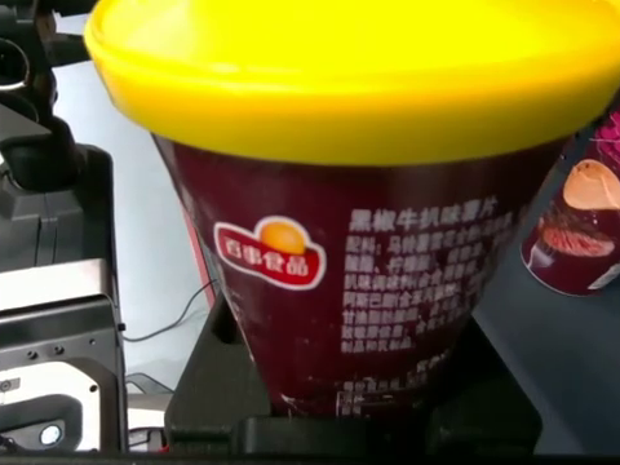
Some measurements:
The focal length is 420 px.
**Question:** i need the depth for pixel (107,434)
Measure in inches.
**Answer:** 14.9 in

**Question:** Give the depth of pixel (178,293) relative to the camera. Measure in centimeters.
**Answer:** 122.7 cm

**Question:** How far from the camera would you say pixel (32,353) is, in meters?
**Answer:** 0.431 m

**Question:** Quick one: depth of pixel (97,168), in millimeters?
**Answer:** 564 mm

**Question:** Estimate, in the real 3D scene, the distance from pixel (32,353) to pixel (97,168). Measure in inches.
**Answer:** 9.9 in

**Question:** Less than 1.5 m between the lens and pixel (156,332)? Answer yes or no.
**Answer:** Yes

